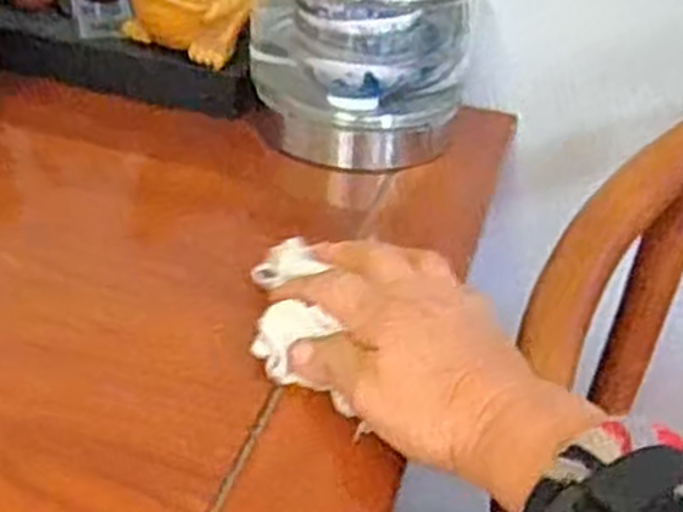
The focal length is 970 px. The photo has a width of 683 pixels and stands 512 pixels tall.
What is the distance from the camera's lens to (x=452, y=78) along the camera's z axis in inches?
26.53

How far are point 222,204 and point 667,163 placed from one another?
0.889 feet

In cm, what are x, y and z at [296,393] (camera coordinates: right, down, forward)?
(-2.1, 6.4, 44.8)

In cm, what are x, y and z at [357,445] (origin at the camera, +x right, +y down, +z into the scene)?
(0.7, 8.3, 42.0)

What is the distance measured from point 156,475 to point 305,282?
126 mm

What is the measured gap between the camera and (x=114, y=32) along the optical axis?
727 millimetres

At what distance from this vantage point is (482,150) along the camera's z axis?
0.747 meters

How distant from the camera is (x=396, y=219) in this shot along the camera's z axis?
683 mm

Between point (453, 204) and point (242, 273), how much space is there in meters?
0.251

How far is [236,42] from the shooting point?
696 millimetres

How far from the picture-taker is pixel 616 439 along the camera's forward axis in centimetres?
34.5

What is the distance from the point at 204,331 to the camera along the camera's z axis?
0.484 metres

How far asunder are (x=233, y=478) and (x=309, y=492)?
0.033 meters

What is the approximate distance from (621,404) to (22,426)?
0.435 m

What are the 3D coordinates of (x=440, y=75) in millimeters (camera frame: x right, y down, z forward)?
(67, -121, 675)

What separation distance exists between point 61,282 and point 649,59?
470 mm

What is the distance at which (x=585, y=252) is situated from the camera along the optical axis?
0.540 metres

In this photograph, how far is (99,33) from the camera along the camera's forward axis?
72.6 centimetres
